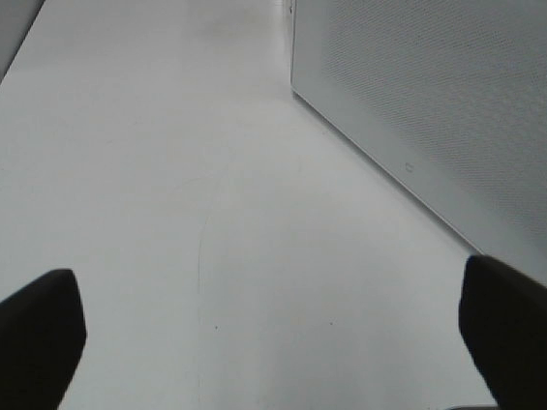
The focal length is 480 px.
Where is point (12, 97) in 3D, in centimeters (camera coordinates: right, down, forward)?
(-31.1, -12.9, 57.0)

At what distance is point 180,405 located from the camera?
353mm

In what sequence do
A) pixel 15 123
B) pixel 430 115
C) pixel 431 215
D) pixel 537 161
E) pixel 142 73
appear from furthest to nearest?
pixel 142 73
pixel 15 123
pixel 431 215
pixel 430 115
pixel 537 161

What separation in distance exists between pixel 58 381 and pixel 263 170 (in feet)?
1.30

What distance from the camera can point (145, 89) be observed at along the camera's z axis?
58.0 cm

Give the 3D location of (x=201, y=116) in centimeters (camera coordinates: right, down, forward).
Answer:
(-8.3, -10.2, 54.8)

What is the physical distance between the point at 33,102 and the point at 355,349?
1.505ft

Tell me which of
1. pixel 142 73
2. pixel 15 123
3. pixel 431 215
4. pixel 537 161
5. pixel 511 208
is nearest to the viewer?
pixel 537 161

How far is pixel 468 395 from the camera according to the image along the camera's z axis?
358 mm

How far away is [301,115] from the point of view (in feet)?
1.80

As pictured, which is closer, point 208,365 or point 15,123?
point 208,365

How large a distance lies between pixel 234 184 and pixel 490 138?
244 mm

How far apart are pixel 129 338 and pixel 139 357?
0.73 inches

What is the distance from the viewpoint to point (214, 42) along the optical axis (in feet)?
2.11

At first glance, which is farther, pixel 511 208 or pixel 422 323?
pixel 422 323

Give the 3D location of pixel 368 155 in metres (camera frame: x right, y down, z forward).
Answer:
(0.097, -0.051, 0.486)

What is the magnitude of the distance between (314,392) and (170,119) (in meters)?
0.34

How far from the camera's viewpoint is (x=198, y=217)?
0.46 m

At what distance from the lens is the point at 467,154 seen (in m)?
0.36

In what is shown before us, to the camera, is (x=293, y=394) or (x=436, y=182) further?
(x=436, y=182)

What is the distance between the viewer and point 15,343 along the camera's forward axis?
93mm

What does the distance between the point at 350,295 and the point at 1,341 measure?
0.34 m

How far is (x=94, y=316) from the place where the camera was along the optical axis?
395 mm
